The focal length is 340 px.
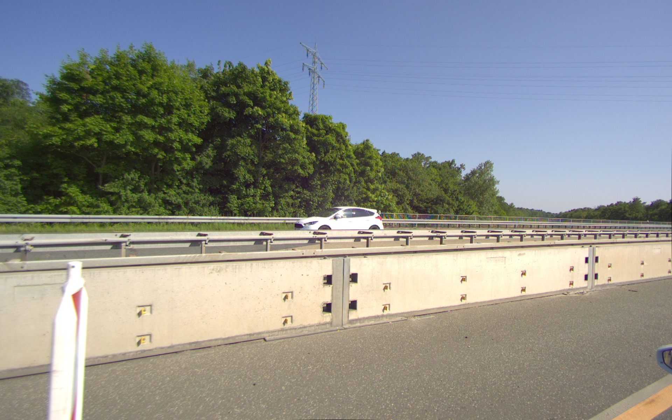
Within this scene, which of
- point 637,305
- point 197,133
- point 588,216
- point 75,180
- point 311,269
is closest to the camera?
point 311,269

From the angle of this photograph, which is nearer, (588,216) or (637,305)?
(637,305)

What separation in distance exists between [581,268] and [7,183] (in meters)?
23.9

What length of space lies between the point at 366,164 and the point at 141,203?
1662cm

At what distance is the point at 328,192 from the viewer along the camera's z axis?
87.9 ft

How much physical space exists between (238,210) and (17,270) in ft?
62.7

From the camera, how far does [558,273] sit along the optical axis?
6736mm

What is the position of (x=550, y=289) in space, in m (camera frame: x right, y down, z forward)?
(4.07, 1.41, 6.60)

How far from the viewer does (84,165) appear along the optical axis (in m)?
20.6

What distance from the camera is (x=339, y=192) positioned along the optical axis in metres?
28.3

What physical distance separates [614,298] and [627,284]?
187cm

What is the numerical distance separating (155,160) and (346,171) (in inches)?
564

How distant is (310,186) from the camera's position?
2665 cm

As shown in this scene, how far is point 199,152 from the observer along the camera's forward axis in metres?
22.9

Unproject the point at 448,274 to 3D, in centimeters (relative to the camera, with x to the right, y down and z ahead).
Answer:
(171, 92, 535)

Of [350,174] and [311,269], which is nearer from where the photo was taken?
[311,269]

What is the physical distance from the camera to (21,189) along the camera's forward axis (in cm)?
1839

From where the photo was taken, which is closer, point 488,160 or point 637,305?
point 637,305

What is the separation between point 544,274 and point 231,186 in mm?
19697

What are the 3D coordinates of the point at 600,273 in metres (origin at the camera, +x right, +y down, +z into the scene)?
(5.67, 1.27, 7.46)

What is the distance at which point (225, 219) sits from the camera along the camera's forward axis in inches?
753

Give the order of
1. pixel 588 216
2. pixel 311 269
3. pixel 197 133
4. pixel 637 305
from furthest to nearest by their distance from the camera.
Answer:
pixel 588 216
pixel 197 133
pixel 637 305
pixel 311 269

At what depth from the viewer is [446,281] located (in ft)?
17.3
